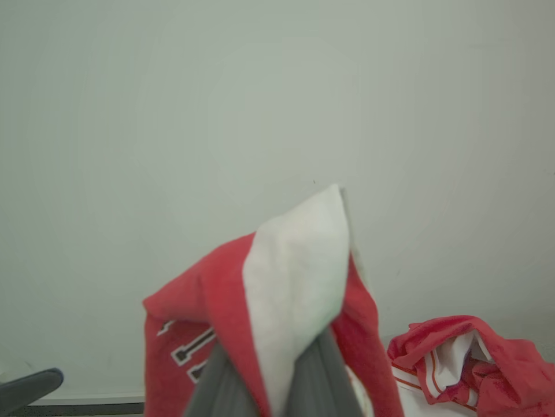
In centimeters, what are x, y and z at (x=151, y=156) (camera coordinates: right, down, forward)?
(-29.8, -12.3, 67.3)

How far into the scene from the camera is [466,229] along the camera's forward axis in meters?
0.648

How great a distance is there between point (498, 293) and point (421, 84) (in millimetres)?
538

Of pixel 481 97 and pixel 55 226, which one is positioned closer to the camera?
pixel 481 97

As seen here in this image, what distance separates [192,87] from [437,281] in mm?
738

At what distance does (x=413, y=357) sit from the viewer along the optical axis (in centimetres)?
30.0

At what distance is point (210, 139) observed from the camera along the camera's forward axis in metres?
0.661

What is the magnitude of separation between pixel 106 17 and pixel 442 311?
1047 mm

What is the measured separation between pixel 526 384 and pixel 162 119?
74.8 centimetres

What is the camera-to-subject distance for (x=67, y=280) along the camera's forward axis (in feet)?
2.367

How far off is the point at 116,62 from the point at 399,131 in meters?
0.653

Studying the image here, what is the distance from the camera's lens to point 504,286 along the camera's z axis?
0.661 m

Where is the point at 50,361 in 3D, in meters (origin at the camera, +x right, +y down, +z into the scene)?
(-0.651, 0.435, 0.748)

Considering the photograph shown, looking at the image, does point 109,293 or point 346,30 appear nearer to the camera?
point 346,30

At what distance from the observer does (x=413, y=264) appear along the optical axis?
66.8cm

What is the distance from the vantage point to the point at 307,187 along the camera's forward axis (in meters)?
0.654

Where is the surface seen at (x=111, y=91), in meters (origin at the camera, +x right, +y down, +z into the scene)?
(-0.382, -0.269, 0.661)

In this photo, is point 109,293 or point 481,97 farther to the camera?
point 109,293

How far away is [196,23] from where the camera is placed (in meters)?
0.632

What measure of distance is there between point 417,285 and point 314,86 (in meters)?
0.530

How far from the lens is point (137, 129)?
0.668 m
